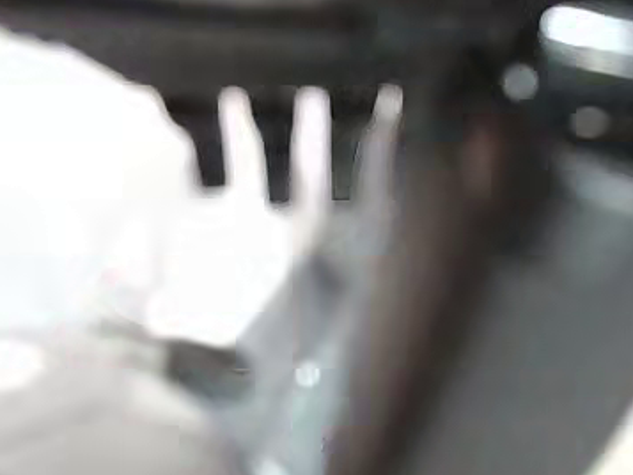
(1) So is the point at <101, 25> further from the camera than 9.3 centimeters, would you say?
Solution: no
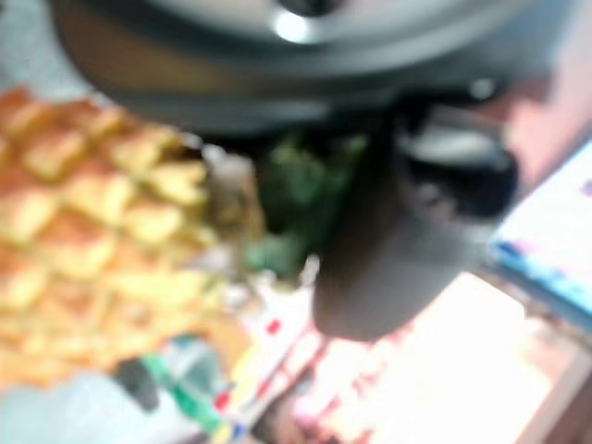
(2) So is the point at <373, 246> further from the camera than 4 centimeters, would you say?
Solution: yes
